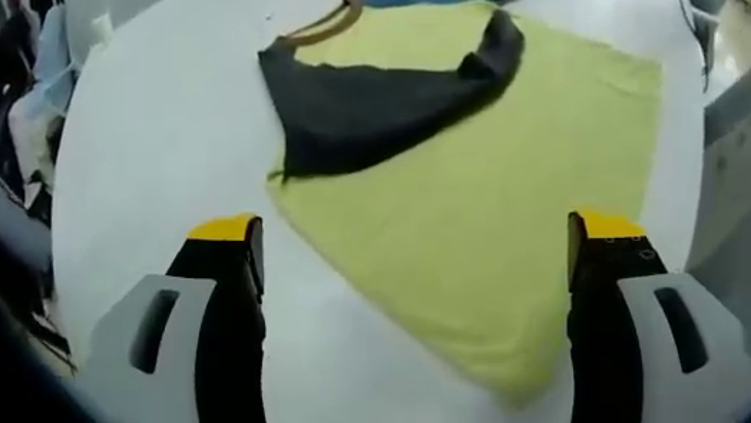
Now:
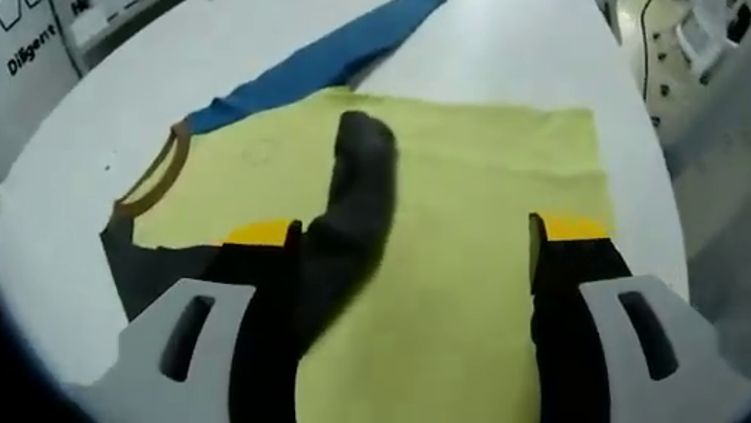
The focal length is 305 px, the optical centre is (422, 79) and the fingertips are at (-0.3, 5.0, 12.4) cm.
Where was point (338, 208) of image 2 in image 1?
[486, 54]
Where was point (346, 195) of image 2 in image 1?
[490, 50]
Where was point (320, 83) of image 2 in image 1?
out of view
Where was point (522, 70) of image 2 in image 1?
[619, 29]
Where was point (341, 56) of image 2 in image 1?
out of view
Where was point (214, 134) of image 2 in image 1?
[383, 9]
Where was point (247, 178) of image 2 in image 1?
[411, 36]
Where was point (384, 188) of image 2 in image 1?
[512, 59]
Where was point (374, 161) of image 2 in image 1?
[510, 42]
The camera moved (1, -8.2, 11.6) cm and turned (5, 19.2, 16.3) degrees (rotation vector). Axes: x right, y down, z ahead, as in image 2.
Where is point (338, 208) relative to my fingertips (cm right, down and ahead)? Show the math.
Match in image 1: (486, 54)
Lens distortion: too large to triangulate
Depth by eye ≈ 17.5 cm
Right of the camera ≈ -5.3 cm
Down from the camera ≈ 8.2 cm
Offset = (right, down, depth) - fingertips = (-5.3, 8.2, 17.5) - (-0.3, 5.0, 12.4) = (-5.0, 3.2, 5.1) cm
Would the fingertips close on that exact spot? no
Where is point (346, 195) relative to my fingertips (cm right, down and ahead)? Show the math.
Match in image 1: (490, 50)
Lens distortion: too large to triangulate
Depth by eye ≈ 18.8 cm
Right of the camera ≈ -5.1 cm
Down from the camera ≈ 7.7 cm
Offset = (right, down, depth) - fingertips = (-5.1, 7.7, 18.8) - (-0.3, 5.0, 12.4) = (-4.8, 2.7, 6.4) cm
Would the fingertips close on that exact spot? no
